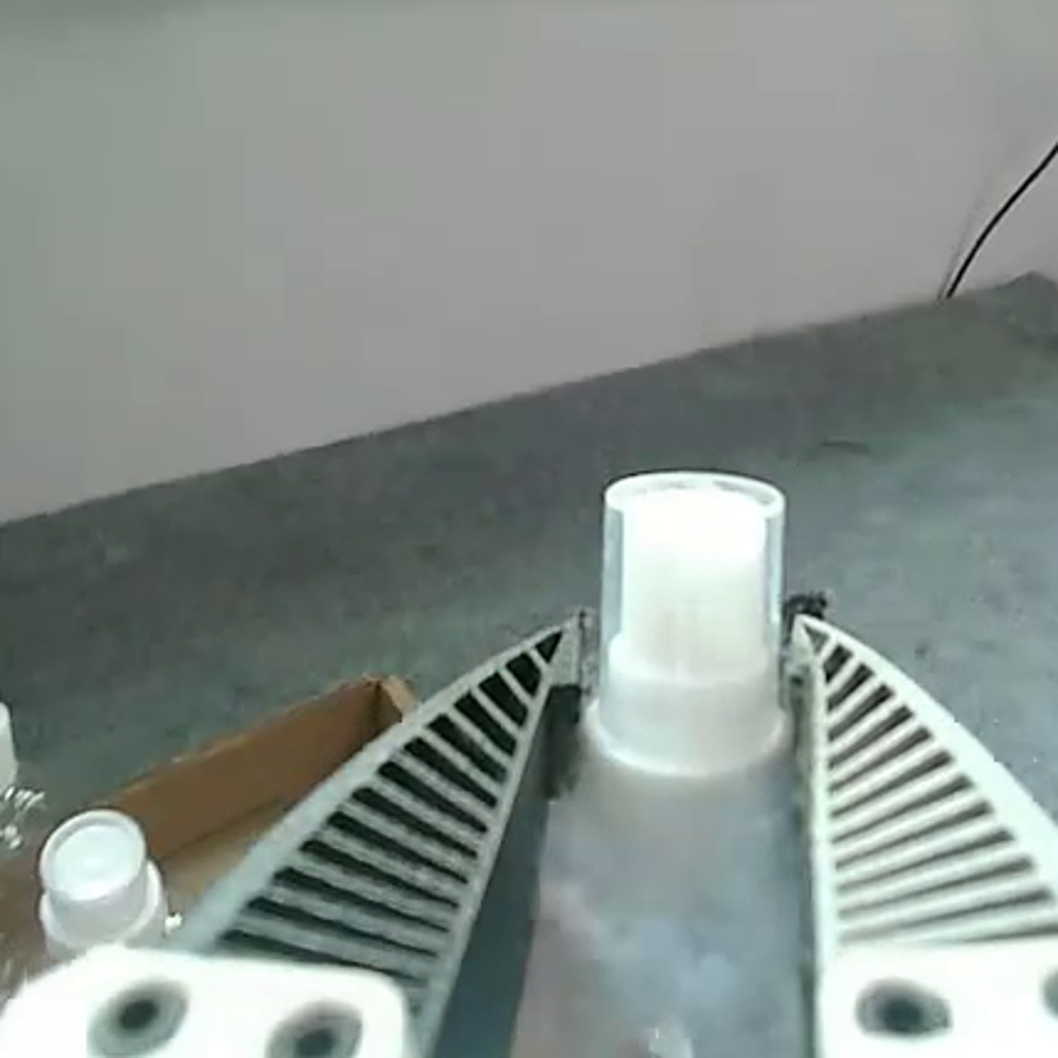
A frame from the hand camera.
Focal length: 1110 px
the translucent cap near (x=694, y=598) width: 0.020 metres.
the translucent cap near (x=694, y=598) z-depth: 0.119 metres.
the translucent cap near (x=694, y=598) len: 0.034 metres.
